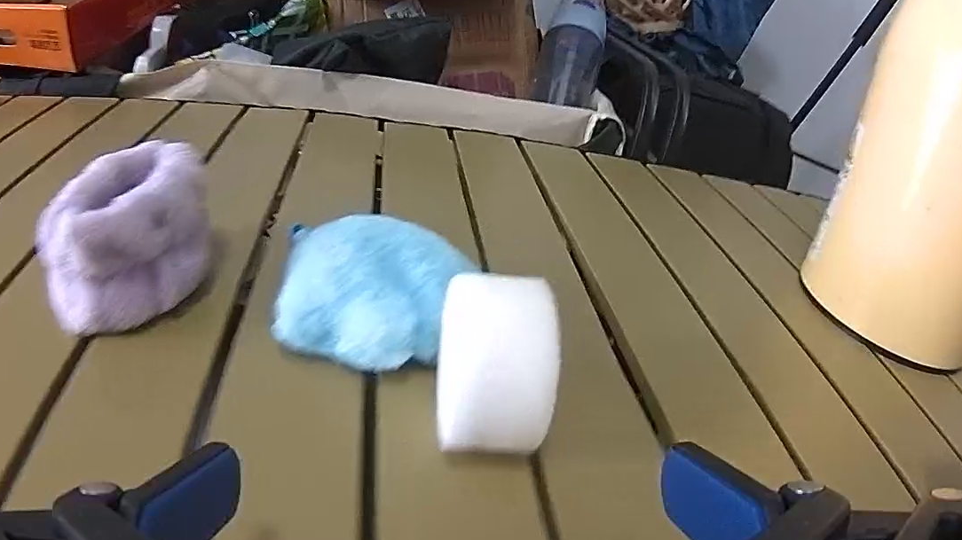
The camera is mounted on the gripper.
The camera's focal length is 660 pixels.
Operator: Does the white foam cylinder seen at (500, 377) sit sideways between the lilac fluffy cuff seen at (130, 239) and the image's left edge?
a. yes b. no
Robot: b.
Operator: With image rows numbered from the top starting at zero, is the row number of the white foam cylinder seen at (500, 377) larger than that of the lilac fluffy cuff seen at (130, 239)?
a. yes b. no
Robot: a.
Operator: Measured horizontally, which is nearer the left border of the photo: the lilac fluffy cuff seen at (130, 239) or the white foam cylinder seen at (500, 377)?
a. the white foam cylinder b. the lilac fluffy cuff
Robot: b.
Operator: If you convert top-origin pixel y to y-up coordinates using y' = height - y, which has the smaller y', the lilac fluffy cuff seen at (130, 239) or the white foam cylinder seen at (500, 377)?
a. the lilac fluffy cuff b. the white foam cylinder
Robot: b.
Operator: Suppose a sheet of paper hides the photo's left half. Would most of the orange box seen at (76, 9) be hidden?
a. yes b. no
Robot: a.
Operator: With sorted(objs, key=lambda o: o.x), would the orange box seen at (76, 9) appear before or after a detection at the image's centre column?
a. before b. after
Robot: a.
